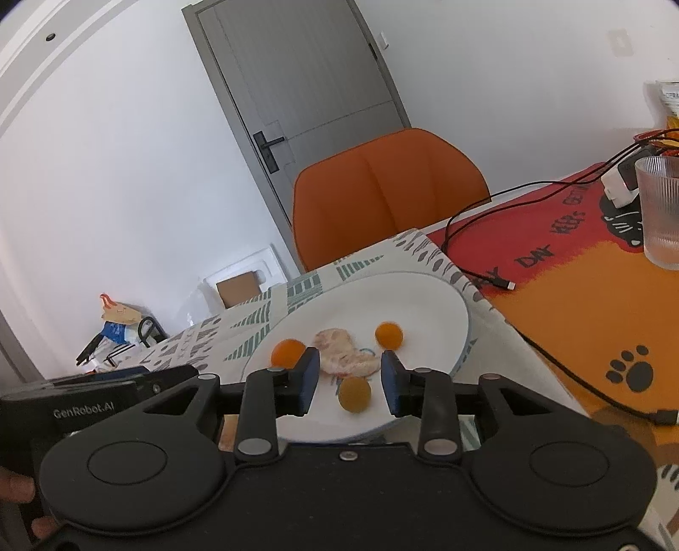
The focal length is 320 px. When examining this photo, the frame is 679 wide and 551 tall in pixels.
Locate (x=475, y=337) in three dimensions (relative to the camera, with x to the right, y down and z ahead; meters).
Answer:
(0.104, 0.047, 0.244)

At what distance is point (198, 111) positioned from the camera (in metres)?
1.38

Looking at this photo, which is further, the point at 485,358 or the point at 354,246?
the point at 354,246

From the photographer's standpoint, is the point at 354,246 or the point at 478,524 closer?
the point at 478,524

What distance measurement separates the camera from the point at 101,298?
5.234 ft

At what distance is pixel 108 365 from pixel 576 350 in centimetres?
232.8

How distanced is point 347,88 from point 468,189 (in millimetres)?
1148

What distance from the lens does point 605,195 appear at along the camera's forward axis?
14.41 inches

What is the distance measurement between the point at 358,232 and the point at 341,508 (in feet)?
2.35

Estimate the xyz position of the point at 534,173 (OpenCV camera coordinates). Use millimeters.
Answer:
(563, -323, 805)

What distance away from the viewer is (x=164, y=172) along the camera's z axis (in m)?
1.47

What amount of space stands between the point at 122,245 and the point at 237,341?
1698 mm

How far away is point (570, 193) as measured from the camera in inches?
16.49

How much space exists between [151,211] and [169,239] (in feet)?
0.65

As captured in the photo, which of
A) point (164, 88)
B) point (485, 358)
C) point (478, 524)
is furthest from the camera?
point (164, 88)

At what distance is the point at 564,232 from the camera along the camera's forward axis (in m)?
0.34

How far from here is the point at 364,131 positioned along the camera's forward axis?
155.8 centimetres

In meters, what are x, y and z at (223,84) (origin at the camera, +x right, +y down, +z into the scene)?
(-0.653, -1.027, 1.338)

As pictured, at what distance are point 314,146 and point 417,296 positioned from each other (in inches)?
57.56

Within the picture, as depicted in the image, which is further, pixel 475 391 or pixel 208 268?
pixel 208 268

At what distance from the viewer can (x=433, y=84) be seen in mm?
1110

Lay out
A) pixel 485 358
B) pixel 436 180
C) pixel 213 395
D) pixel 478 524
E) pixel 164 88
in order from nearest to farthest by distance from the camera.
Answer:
pixel 478 524 < pixel 213 395 < pixel 485 358 < pixel 436 180 < pixel 164 88

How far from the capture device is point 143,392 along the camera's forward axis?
14.3 centimetres
